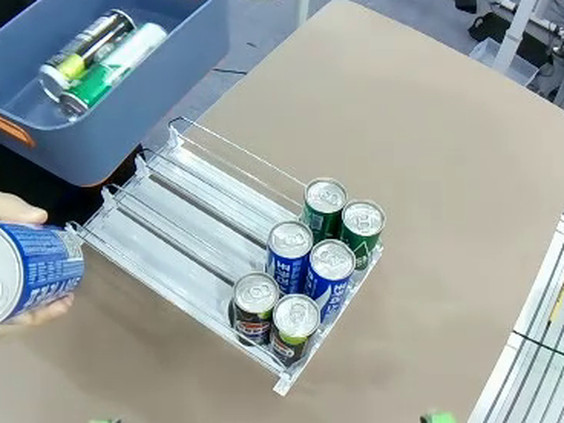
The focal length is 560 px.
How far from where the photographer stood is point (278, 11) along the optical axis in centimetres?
248.3

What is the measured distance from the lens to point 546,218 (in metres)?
0.838

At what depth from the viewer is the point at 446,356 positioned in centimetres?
70.1

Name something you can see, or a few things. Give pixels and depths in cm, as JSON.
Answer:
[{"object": "dispenser", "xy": [184, 201], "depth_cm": 80.5}]

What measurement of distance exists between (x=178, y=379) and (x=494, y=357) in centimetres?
42.6

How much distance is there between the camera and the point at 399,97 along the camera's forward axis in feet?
3.149

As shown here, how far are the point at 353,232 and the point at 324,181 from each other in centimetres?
7.7

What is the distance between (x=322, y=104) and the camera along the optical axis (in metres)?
0.934

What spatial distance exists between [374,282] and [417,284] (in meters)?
0.063

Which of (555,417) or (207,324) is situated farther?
(555,417)

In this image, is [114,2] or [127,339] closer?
[114,2]

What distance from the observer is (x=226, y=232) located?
0.780 metres

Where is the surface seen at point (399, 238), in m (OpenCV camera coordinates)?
(0.172, 0.038, 0.798)

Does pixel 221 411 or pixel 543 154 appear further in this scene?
pixel 543 154

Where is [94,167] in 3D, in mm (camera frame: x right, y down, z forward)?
(-173, -42, 489)

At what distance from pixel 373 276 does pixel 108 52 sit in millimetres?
456

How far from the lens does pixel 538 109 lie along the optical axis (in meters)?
0.980

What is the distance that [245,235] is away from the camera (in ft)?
2.569
